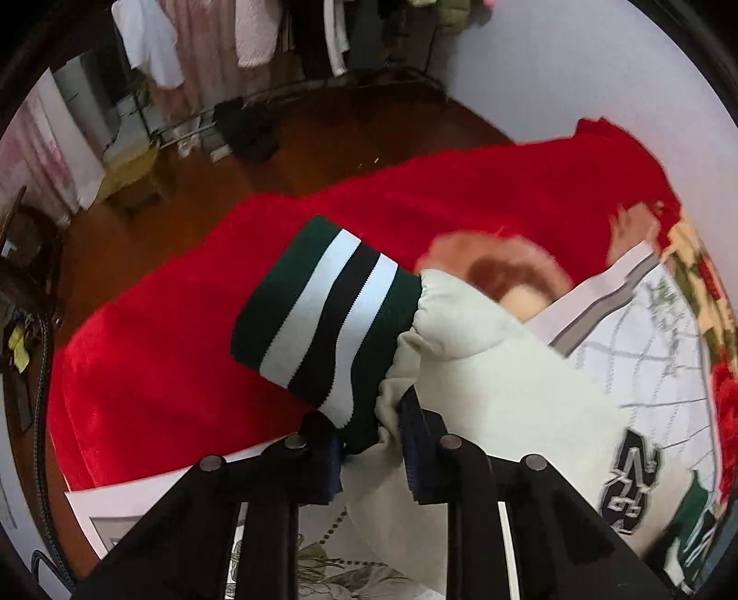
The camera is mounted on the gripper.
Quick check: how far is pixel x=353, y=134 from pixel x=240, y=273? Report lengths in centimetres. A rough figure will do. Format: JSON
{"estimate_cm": 94}
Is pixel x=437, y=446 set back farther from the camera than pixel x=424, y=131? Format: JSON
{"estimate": false}
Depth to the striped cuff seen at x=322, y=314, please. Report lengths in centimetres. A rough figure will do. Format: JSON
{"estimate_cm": 10}
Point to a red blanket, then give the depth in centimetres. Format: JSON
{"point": [184, 333], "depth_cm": 14}
